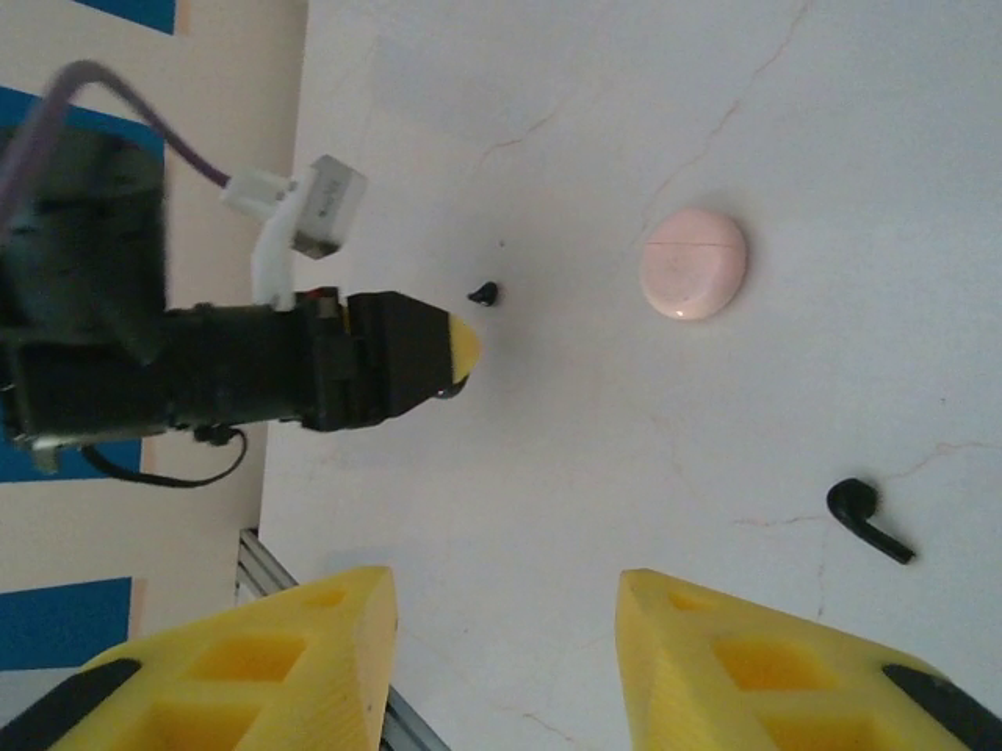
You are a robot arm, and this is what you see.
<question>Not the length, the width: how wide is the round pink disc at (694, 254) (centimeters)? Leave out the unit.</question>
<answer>4.5</answer>
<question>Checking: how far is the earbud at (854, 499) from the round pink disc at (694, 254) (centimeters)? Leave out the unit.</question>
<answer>11.4</answer>
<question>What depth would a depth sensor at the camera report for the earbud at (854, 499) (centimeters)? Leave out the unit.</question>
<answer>21.9</answer>
